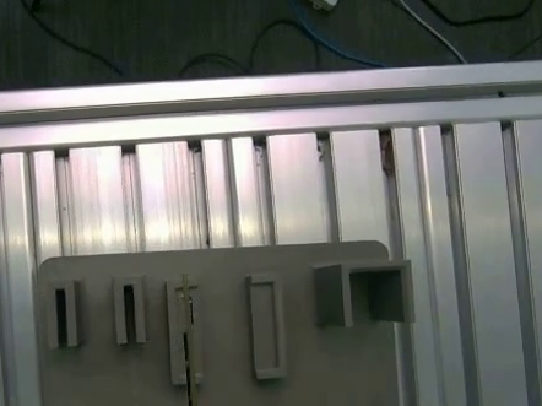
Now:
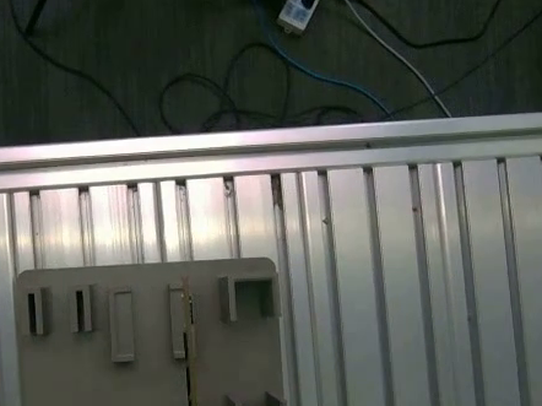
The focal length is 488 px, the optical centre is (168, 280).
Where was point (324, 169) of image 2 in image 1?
[449, 124]
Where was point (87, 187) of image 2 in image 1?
[133, 145]
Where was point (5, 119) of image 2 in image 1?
hidden
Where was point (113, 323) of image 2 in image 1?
[173, 330]
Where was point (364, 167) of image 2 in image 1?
[502, 121]
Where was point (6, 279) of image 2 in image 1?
[23, 270]
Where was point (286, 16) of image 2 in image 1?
out of view
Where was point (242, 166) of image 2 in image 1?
[340, 118]
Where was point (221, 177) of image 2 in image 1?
[313, 133]
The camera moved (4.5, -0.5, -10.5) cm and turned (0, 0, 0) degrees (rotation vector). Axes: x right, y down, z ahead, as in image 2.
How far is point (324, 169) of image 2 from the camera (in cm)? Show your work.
Match in image 1: (449, 124)
Lens distortion: small
Without the rotation = (449, 124) rotated by (0, 0, 0) degrees = (449, 124)
Parallax in x = 449 - 324 = 125 px
Pixels from centre = 449 - 168 = 281 px
Depth = (focal length · move right - pixels from centre · move ahead) / parallax = (488 · 4.5 - 281 · (-10.5)) / 125 = (2196 - (-2950.5)) / 125 = 5146.5 / 125 = 41.2 cm
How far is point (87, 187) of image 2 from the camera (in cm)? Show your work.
Match in image 1: (133, 145)
Lens distortion: small
Without the rotation = (133, 145) rotated by (0, 0, 0) degrees = (133, 145)
Parallax in x = 133 - 87 = 46 px
Pixels from centre = 133 - 168 = -35 px
Depth = (focal length · move right - pixels from centre · move ahead) / parallax = (488 · 4.5 - (-35) · (-10.5)) / 46 = (2196 - 367.5) / 46 = 1828.5 / 46 = 39.8 cm
